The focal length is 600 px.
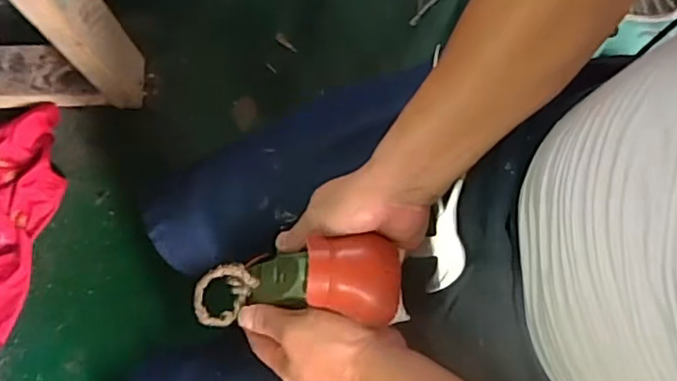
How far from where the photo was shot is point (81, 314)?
3.359ft

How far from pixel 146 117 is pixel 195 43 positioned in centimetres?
17.1

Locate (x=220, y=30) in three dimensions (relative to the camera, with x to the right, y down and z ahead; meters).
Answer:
(-0.228, -0.310, 1.151)

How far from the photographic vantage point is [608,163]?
1.092 ft

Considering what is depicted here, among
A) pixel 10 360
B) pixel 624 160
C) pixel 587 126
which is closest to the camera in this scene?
pixel 624 160

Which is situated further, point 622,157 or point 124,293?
point 124,293

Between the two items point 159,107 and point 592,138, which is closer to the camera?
point 592,138

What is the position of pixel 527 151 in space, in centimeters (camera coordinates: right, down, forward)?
(14.1, -2.9, 45.0)

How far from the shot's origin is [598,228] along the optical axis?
13.02 inches

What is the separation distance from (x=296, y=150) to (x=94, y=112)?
67.9 cm

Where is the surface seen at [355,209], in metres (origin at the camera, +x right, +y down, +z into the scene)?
(0.013, 0.014, 0.441)

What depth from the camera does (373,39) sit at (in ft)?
3.755

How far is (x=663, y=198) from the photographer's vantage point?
11.75 inches

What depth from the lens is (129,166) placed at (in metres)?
1.088

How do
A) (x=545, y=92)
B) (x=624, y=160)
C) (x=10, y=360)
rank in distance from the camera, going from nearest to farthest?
(x=624, y=160)
(x=545, y=92)
(x=10, y=360)

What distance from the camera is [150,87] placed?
1104 mm

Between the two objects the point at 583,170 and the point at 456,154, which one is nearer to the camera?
the point at 583,170

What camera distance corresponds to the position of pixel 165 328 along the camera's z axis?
1033 mm

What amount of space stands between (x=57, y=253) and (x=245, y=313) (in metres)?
0.707

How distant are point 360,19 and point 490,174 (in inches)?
30.15

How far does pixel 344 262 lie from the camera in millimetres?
433

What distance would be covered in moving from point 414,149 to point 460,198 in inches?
3.07

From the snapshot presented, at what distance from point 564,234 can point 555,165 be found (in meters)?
0.052
